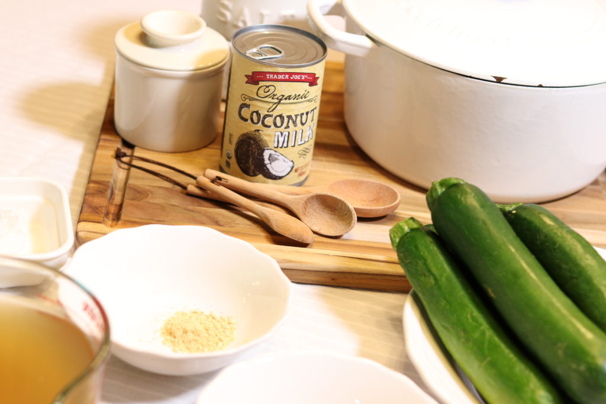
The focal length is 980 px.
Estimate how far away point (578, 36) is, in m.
0.73
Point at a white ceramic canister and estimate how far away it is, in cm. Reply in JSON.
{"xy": [168, 81], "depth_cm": 75.5}
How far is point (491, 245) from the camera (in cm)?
60.3
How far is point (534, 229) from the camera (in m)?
0.63
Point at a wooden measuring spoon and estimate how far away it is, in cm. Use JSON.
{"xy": [302, 206], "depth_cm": 73.0}
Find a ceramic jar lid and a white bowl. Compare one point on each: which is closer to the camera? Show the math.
Ceramic jar lid: at (173, 42), depth ≈ 74.9 cm
White bowl: at (180, 284), depth ≈ 65.1 cm
Comparison: 65.1 < 74.9
Answer: white bowl
